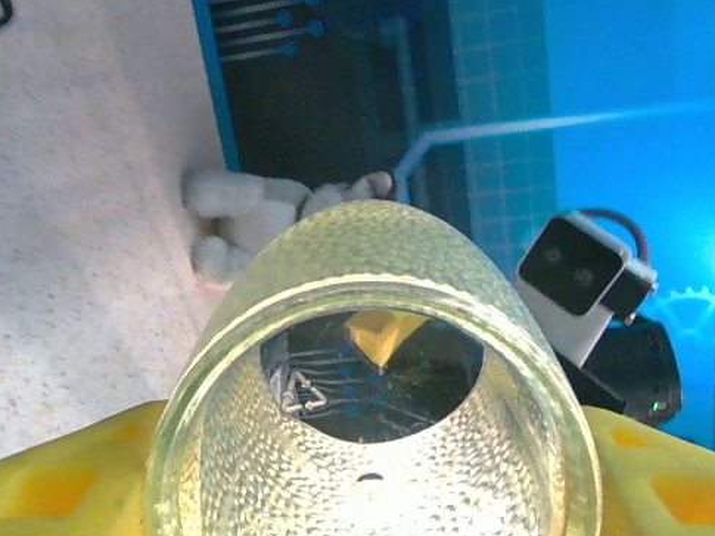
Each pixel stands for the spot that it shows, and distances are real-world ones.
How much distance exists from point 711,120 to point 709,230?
0.137 meters

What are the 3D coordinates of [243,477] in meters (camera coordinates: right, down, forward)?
(-0.019, 0.035, 0.099)

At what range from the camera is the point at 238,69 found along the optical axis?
0.741 meters

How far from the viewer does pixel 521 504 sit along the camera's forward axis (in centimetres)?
9.6

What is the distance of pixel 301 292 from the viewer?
0.255ft

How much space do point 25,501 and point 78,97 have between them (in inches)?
18.05

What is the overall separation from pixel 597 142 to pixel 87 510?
2.395ft

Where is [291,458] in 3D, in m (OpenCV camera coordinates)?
(-0.012, 0.036, 0.110)

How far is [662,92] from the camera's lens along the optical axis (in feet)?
2.159

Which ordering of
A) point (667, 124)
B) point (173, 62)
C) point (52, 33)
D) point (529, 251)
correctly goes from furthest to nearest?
point (667, 124), point (173, 62), point (52, 33), point (529, 251)

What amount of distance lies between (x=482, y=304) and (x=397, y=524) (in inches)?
1.83

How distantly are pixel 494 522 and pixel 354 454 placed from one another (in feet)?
0.095

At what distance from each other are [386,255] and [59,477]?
0.169 ft

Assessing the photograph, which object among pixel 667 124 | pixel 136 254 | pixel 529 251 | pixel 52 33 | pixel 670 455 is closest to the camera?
pixel 670 455

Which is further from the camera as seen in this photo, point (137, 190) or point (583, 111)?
point (583, 111)

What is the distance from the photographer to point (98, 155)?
0.476 meters

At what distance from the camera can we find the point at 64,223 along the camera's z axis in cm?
43.3

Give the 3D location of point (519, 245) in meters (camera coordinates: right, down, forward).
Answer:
(0.214, -0.031, 0.755)

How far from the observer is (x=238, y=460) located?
100 millimetres

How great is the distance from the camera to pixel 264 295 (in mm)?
81

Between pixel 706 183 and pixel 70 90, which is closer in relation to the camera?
pixel 70 90

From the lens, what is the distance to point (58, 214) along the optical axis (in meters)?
0.428
